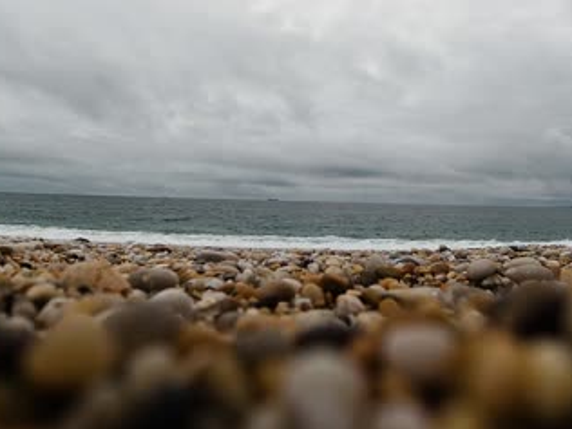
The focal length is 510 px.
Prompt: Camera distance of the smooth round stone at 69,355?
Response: 20.5 centimeters

